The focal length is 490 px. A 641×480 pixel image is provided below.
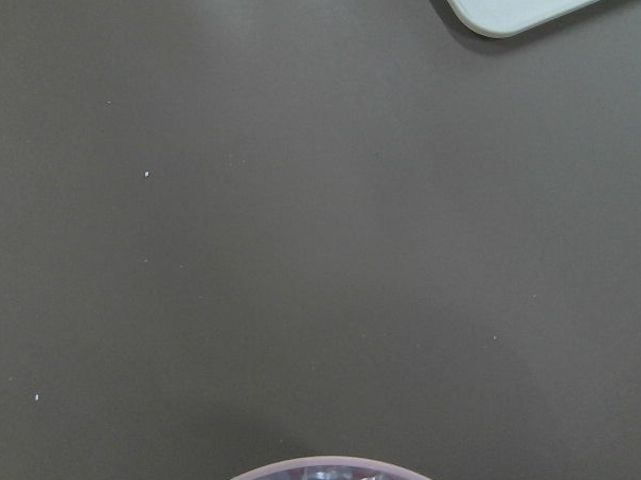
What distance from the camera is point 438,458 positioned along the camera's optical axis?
0.304 meters

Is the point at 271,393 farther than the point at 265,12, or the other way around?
the point at 265,12

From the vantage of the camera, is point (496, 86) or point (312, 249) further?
point (496, 86)

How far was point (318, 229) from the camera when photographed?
1.095ft

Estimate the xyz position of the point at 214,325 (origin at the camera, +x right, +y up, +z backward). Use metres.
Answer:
(-0.067, -0.054, -0.311)

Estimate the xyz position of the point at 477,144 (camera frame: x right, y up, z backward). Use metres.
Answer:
(0.114, 0.070, -0.362)

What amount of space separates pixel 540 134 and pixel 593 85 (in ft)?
0.216

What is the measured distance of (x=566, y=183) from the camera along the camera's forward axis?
1.184 ft

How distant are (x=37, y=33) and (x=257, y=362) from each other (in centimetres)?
28.1

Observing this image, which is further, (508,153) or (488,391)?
(508,153)

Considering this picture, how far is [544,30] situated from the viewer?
39.5 cm

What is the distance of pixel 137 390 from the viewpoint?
297 mm

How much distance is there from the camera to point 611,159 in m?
0.370

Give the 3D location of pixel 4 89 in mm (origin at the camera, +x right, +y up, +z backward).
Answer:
(-217, 104, -337)

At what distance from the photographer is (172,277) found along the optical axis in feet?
1.037

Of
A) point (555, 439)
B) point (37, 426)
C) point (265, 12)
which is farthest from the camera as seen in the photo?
point (265, 12)

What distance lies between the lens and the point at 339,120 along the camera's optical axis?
14.02 inches

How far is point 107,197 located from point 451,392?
25.8cm

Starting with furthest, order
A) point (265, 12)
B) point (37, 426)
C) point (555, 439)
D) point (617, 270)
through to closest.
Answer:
point (265, 12) > point (617, 270) > point (555, 439) > point (37, 426)

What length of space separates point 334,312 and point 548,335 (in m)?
0.145

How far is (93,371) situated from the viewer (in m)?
0.297

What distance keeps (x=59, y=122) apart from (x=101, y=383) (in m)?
0.177

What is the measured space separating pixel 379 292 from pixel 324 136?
0.118 m
